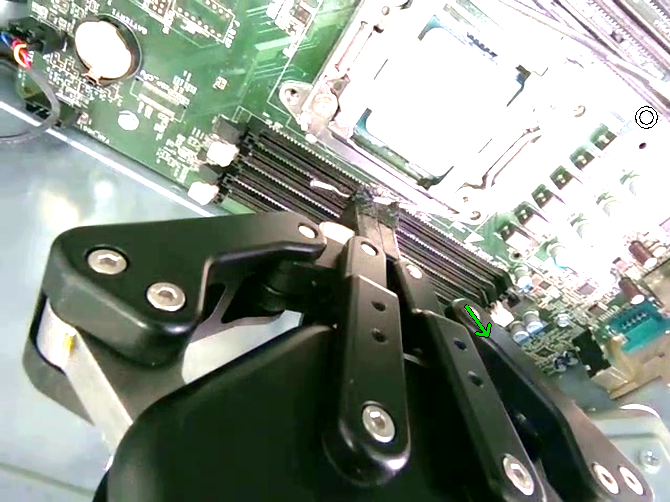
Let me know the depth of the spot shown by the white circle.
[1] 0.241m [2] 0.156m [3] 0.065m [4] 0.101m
2
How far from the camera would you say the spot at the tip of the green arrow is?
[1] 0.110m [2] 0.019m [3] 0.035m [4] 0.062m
1
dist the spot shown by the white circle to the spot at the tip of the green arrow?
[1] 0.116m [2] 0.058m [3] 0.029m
1
